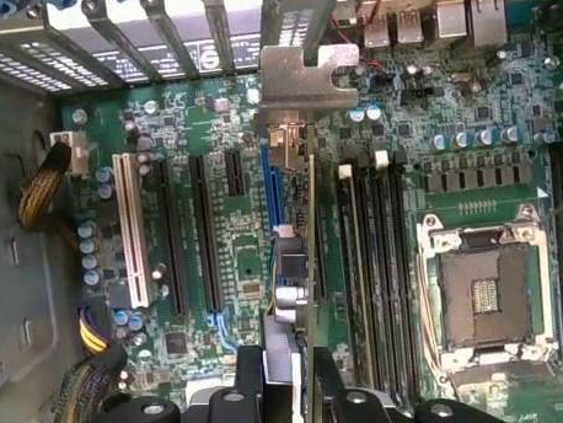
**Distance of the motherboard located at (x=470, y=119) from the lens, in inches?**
11.1 in

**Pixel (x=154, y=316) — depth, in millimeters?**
278 mm

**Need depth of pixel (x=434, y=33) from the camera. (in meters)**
0.256 m

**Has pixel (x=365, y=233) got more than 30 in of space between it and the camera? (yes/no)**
no

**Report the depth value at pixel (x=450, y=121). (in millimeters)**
281 mm

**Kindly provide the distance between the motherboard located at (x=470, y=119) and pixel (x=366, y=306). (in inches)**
4.8 in

